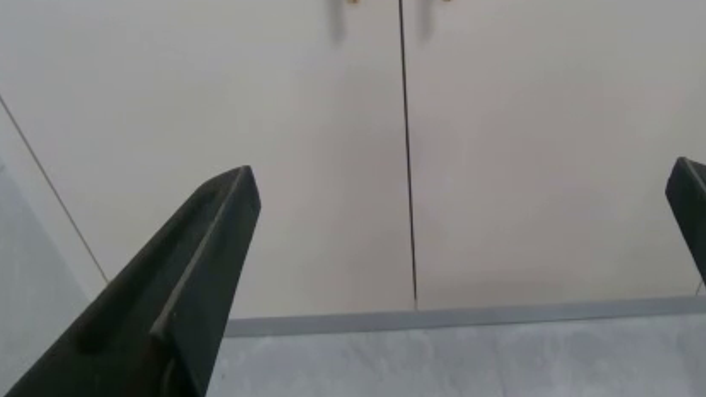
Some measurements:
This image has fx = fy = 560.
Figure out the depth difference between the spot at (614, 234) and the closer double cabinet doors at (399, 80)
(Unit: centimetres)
14.1
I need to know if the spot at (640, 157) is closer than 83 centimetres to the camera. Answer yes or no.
yes
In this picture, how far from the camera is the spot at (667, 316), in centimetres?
85.2
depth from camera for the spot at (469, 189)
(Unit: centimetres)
65.5
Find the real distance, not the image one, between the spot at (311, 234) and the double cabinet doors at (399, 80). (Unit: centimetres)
24.4
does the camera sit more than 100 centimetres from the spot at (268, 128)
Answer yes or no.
no
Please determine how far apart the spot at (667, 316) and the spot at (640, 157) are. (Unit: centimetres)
39.1
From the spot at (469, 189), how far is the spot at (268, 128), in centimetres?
24.4
